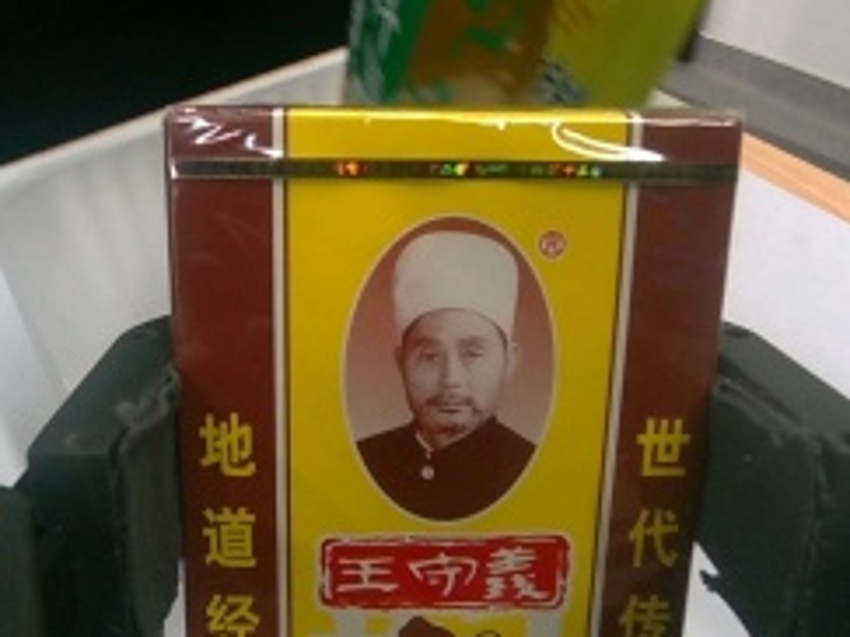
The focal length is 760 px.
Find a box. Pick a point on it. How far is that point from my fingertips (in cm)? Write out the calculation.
Where the fingertips would meet: pixel (422, 365), depth ~ 11.2 cm
Box: pixel (449, 264), depth ~ 8.0 cm
Forward = object depth - fingertip depth = 8.0 - 11.2 = -3.2 cm
Right of the fingertips ~ 0.0 cm
Down from the fingertips ~ -1.3 cm
Straight-line distance = sqrt(forward**2 + right**2 + down**2) = sqrt((-3.2)**2 + 0.0**2 + (-1.3)**2) = 3.5 cm
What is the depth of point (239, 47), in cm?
135.0
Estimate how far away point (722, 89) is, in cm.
170.4
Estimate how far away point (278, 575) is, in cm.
8.7
